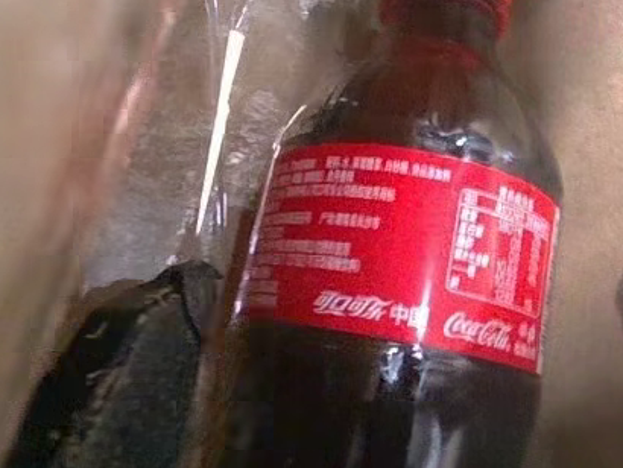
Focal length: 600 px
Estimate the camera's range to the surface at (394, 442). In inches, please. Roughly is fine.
~3 inches

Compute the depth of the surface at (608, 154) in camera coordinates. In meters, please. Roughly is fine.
~0.13 meters

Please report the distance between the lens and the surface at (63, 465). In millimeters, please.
~63 millimeters

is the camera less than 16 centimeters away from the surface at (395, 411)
yes

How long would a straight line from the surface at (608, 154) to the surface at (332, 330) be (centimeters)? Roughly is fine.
~8 centimeters

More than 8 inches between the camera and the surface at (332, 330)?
no

